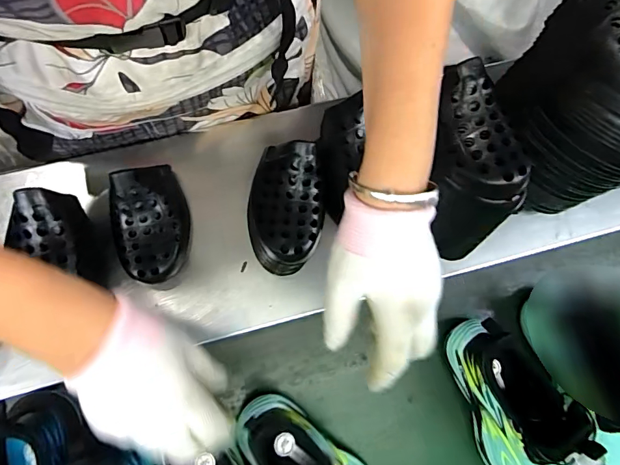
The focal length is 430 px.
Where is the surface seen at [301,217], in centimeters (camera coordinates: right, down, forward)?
(-1.0, -1.6, 42.2)

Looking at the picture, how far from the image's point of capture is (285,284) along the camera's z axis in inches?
18.77

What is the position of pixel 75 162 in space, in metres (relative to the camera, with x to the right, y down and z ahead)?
(-0.266, -0.080, 0.467)

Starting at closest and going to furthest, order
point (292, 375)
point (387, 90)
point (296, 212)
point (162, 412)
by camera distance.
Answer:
point (387, 90)
point (162, 412)
point (296, 212)
point (292, 375)

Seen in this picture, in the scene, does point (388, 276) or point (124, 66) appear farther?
point (124, 66)

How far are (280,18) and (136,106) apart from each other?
0.145m

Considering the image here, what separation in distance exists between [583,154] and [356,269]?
27.7 cm

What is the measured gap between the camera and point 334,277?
28.6cm

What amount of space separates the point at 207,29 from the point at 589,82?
0.323 meters

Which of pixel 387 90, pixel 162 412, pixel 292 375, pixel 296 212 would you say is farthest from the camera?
pixel 292 375

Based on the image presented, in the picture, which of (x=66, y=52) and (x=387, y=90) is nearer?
(x=387, y=90)

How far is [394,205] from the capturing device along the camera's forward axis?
259 mm

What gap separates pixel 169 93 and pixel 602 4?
14.36 inches

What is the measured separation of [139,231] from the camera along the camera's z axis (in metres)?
0.425

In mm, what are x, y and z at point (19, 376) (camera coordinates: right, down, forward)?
(-299, 147, 435)

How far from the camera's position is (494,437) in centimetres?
46.6

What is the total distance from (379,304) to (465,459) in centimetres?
30.9

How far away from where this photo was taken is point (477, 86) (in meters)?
0.381

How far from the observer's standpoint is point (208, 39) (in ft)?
1.094

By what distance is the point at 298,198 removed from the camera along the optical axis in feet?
1.389

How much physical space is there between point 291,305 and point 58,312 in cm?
25.4

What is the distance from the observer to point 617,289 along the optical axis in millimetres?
534

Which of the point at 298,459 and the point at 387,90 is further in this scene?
the point at 298,459
